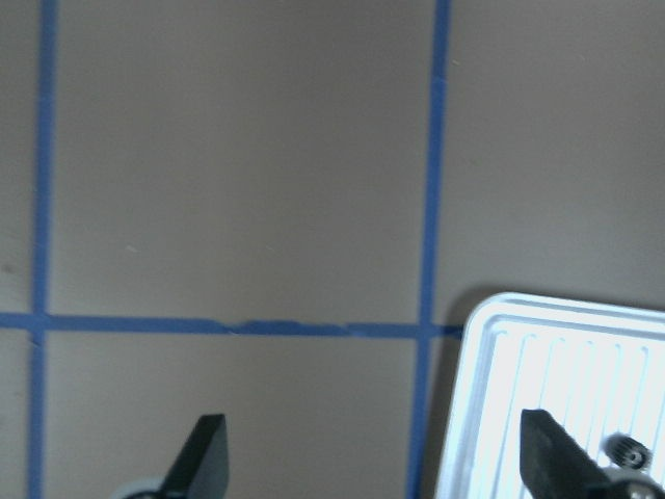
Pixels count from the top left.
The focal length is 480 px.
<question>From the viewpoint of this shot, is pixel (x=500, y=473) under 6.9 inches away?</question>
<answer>No.</answer>
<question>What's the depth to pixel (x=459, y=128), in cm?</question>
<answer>Around 30.8 centimeters.</answer>
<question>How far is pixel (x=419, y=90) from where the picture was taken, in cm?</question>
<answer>Around 30.4 centimeters.</answer>
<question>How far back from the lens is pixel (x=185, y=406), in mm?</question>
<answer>Around 305 millimeters.</answer>
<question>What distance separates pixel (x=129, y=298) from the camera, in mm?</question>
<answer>Around 297 millimeters.</answer>
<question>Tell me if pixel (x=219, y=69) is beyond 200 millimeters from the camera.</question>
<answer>Yes.</answer>
